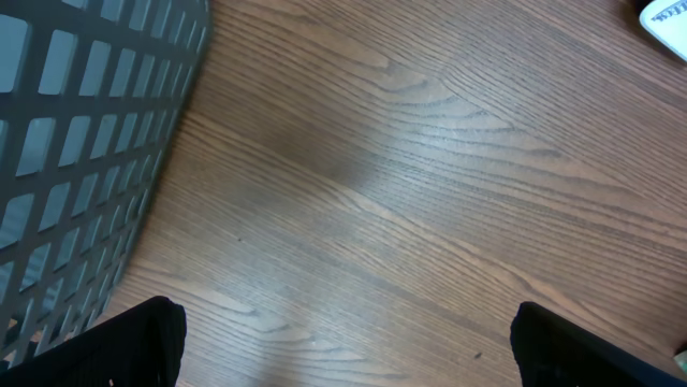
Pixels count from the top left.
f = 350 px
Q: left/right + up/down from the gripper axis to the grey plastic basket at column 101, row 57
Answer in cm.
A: 11cm left; 6cm up
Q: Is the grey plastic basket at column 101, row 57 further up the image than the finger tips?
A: yes
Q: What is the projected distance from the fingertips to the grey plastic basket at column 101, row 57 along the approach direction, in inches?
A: 4in
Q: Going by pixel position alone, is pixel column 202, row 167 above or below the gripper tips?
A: above
